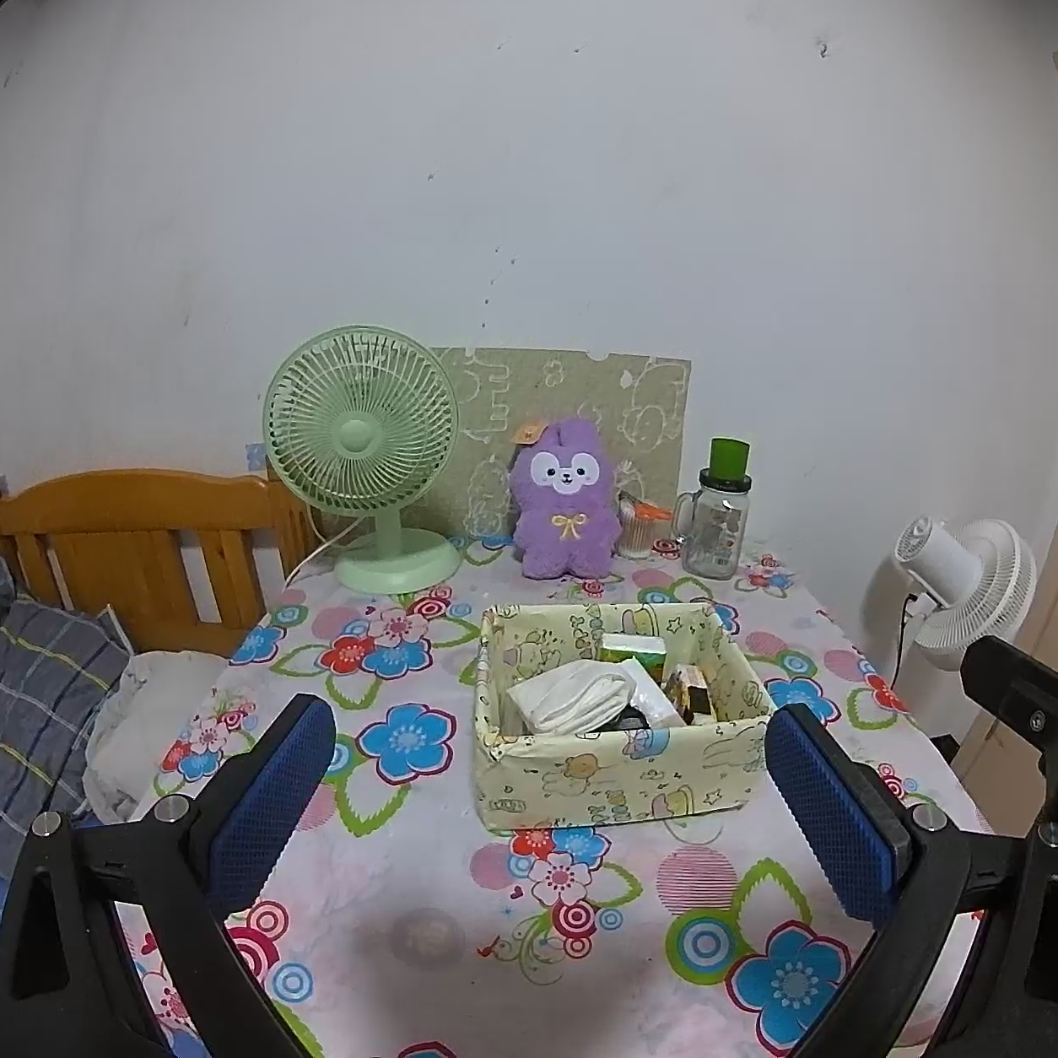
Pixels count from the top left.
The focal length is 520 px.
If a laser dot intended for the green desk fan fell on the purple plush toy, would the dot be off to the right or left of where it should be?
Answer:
right
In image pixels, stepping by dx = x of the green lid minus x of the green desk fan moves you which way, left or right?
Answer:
right
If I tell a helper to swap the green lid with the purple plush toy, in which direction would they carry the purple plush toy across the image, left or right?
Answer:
right
